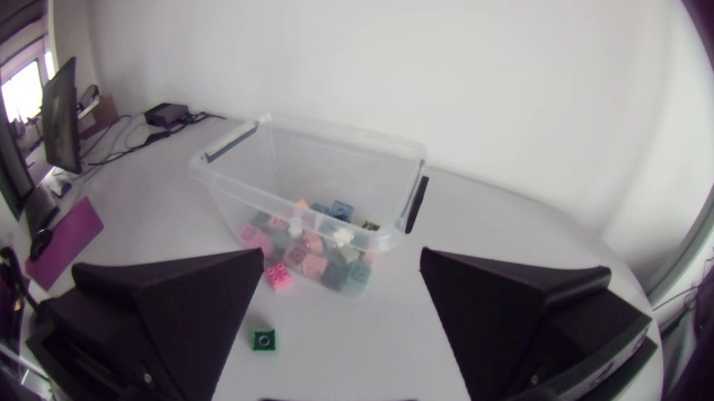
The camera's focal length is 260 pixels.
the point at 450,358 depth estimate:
28.4 cm.
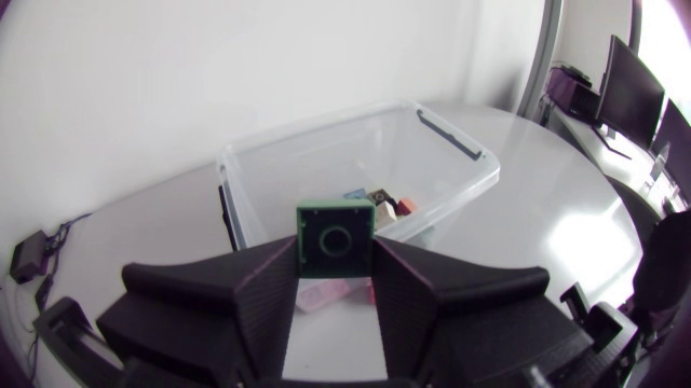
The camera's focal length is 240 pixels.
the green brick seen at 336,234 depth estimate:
10.1 cm.
